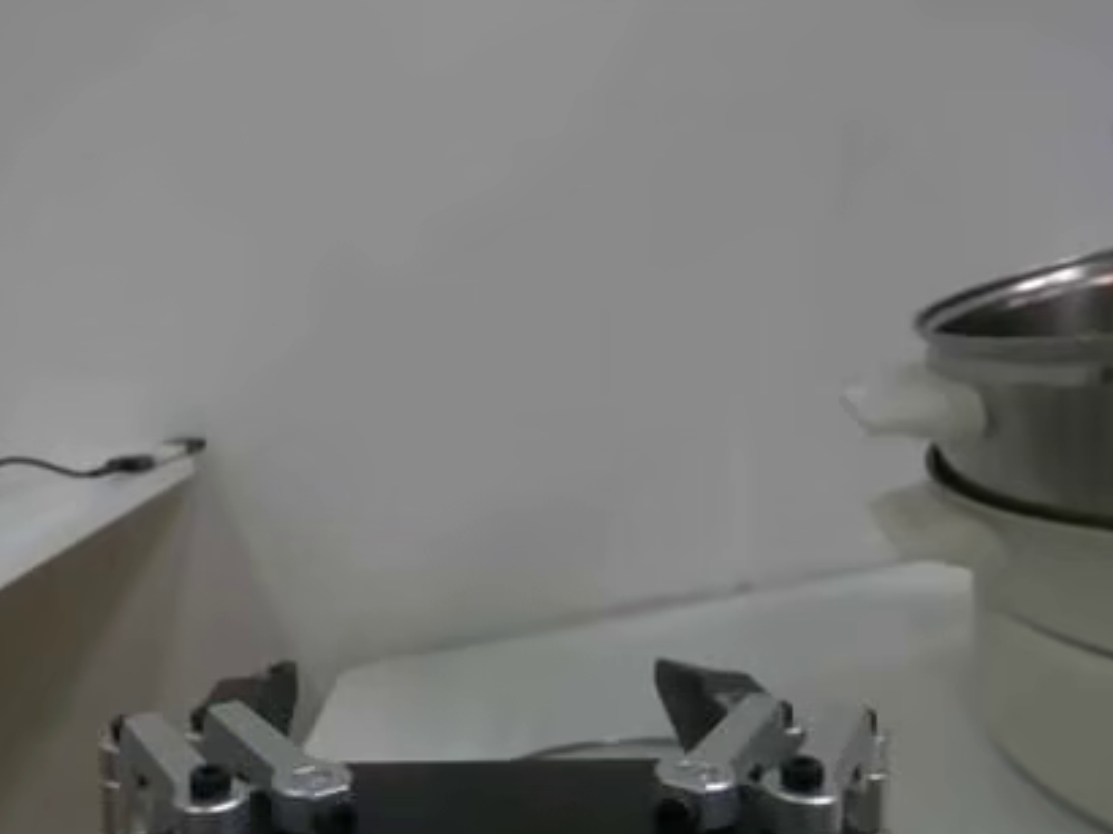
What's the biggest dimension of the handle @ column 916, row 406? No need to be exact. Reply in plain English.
That's around 0.06m.

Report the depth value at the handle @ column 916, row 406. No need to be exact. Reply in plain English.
I'd estimate 0.39m.

